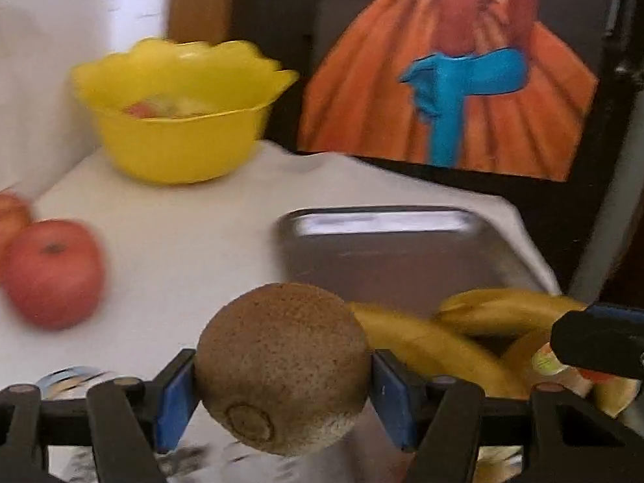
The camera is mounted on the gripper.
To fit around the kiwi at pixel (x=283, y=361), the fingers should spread 0.05 m.
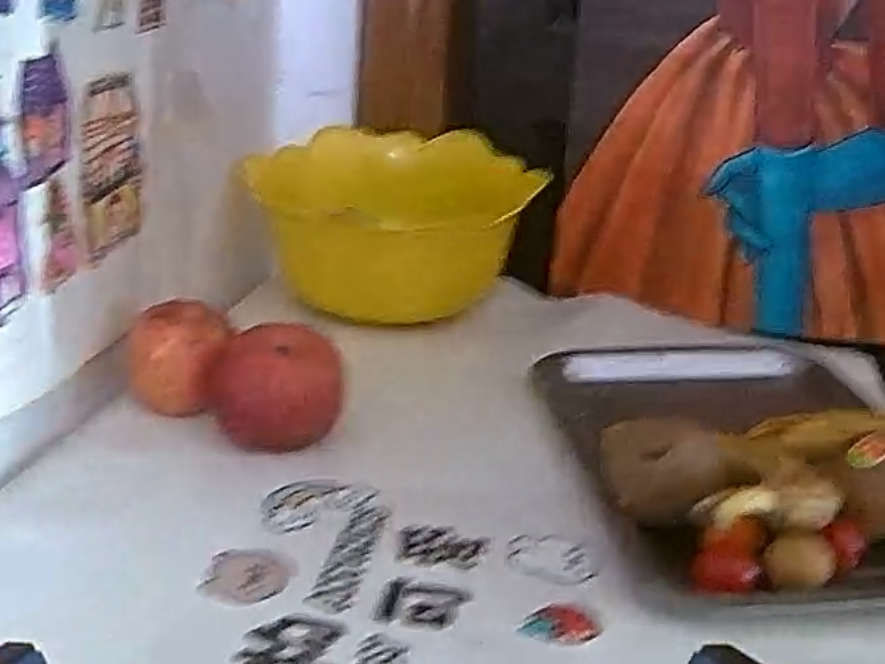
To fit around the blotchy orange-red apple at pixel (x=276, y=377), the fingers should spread 0.07 m.
